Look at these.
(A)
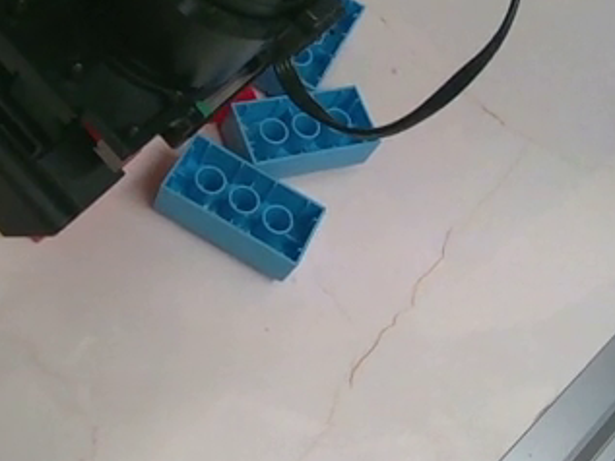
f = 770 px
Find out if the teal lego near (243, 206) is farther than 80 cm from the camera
no
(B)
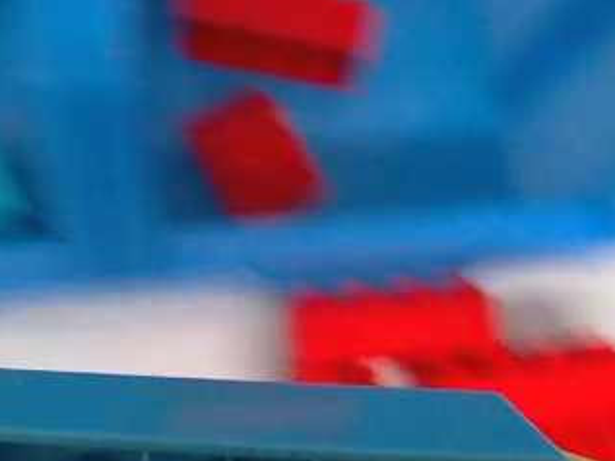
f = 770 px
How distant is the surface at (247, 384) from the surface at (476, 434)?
about 2.5 cm
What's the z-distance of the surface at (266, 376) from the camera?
about 26.1 cm
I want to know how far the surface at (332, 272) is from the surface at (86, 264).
about 7.5 cm
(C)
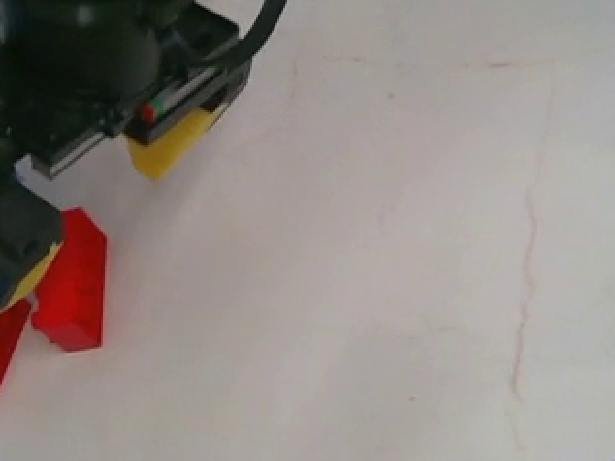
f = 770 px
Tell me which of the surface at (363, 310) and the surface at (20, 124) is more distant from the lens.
the surface at (363, 310)
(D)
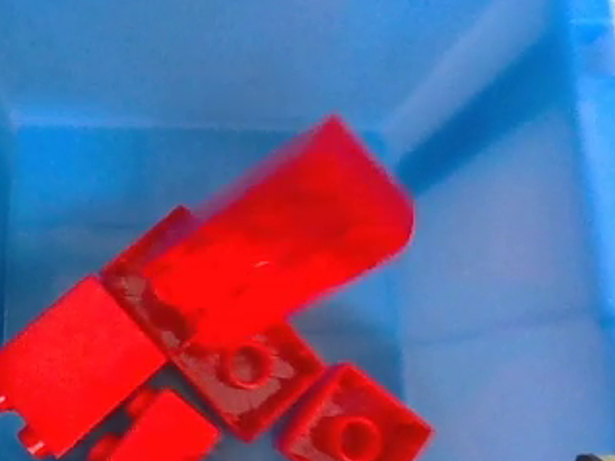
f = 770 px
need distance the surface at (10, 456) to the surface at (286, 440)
about 8.0 cm
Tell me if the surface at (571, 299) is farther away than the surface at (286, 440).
no
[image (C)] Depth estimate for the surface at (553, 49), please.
about 39.4 cm
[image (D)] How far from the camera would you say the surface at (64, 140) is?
about 23.6 cm
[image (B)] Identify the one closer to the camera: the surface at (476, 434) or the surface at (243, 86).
the surface at (476, 434)
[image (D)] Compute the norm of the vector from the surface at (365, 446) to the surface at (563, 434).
about 7.0 cm
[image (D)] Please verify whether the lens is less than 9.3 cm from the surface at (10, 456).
no
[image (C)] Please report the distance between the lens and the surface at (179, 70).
about 26.2 cm
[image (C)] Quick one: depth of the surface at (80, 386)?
about 35.4 cm
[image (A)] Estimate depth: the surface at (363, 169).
about 36.8 cm
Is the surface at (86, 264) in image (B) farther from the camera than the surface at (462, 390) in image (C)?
no
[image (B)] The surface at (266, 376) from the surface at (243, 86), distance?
about 10.6 cm
